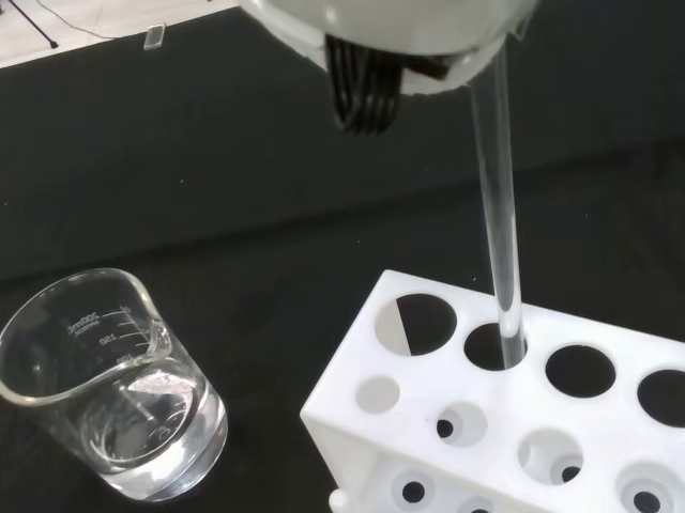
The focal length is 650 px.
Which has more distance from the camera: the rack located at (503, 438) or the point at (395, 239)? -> the point at (395, 239)
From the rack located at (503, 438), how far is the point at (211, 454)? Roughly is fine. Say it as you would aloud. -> seventeen centimetres
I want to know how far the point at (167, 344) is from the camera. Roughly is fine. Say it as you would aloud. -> twenty-seven centimetres
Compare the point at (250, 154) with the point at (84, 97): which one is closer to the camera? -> the point at (250, 154)
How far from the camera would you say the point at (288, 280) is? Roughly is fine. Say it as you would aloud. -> forty centimetres
